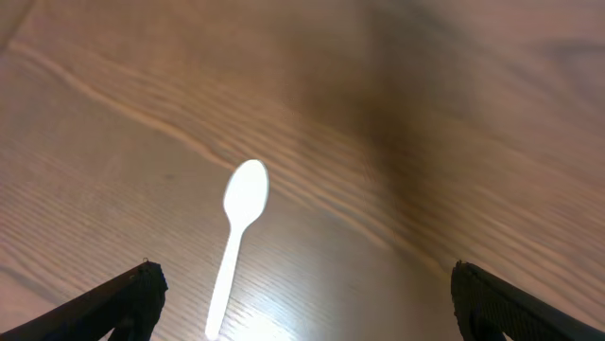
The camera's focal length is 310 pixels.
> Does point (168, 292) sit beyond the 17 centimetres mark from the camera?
Yes.
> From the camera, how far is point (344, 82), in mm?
I'd estimate 313 millimetres.
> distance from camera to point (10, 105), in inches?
Roughly 12.6 inches from the viewpoint.
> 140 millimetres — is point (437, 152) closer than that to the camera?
No.
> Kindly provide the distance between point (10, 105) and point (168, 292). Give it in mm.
The distance is about 258 millimetres.
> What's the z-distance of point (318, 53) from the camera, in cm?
Somewhere near 31.7 centimetres.
